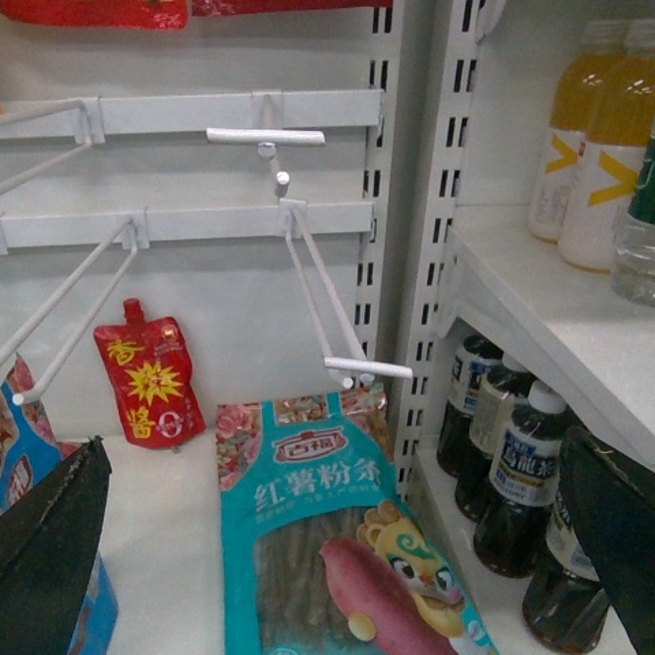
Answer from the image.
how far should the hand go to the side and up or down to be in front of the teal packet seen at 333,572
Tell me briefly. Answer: 33 millimeters right and 306 millimeters down.
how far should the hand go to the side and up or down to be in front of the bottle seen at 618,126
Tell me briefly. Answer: 244 millimeters right and 4 millimeters up.
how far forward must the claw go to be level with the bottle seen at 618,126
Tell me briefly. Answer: Roughly 354 millimeters.
